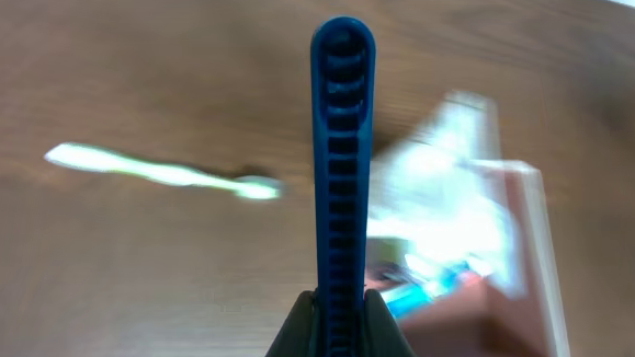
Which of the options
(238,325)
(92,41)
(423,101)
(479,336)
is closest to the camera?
(238,325)

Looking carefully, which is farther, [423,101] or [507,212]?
[423,101]

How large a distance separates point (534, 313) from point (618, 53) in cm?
48.5

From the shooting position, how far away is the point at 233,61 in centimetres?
37.5

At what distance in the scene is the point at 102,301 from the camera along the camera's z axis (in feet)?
0.978

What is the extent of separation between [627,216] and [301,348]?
0.604 m

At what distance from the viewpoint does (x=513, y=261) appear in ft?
1.132

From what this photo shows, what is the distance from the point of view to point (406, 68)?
43.1 centimetres

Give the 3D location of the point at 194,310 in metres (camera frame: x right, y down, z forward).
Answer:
(-0.107, 0.116, 0.314)

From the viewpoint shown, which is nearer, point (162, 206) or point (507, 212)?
point (162, 206)

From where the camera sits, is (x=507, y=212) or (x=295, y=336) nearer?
(x=295, y=336)

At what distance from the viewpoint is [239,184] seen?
0.330m

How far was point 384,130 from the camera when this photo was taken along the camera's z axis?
40.4cm

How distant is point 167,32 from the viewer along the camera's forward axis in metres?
0.363

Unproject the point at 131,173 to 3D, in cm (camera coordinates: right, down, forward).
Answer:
(-16.7, -0.4, 32.5)

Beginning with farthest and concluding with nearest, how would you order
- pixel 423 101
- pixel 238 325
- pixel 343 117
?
pixel 423 101
pixel 238 325
pixel 343 117

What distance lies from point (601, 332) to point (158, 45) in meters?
0.610

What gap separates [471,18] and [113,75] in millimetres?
441

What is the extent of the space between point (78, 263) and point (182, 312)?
9.4 centimetres

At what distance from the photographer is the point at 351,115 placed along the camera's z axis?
0.203 feet

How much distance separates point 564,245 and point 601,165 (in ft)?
0.475

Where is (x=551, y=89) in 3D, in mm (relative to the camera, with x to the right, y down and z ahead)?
(332, -127, 491)

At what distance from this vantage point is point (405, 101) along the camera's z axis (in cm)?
42.0
